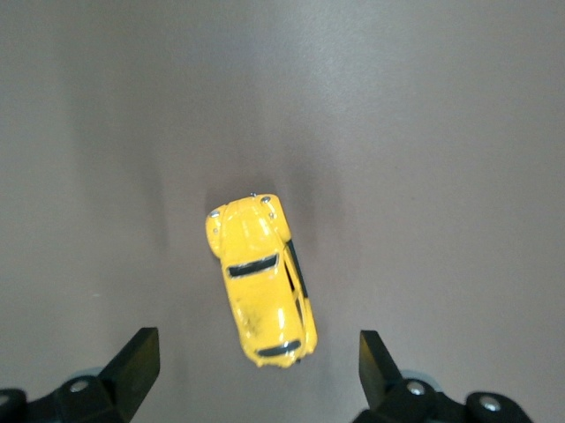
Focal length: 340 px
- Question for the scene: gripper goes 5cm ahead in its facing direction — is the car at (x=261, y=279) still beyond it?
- no
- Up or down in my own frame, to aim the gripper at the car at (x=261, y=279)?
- up
